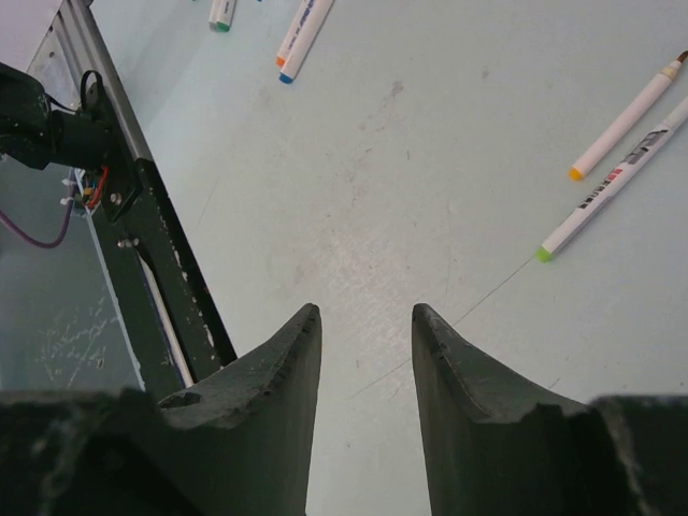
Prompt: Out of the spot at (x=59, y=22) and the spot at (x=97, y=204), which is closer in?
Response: the spot at (x=97, y=204)

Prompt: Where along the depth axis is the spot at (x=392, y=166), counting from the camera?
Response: approximately 35.6 cm

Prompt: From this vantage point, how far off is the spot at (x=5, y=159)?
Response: approximately 81.3 cm

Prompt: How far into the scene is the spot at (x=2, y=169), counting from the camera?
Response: approximately 81.9 cm

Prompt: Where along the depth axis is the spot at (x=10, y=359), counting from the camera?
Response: approximately 73.4 cm

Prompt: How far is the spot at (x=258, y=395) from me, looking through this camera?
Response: approximately 8.0 cm

